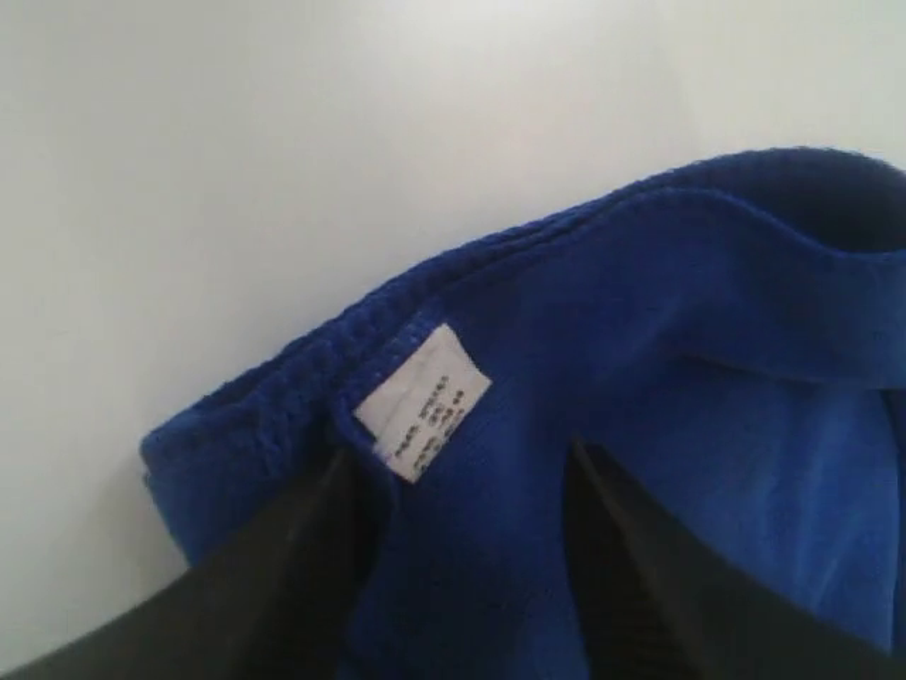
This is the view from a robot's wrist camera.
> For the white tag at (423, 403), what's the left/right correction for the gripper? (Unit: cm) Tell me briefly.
I'd say 0.7 cm left.
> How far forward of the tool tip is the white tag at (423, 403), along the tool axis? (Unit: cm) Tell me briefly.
About 1.5 cm.
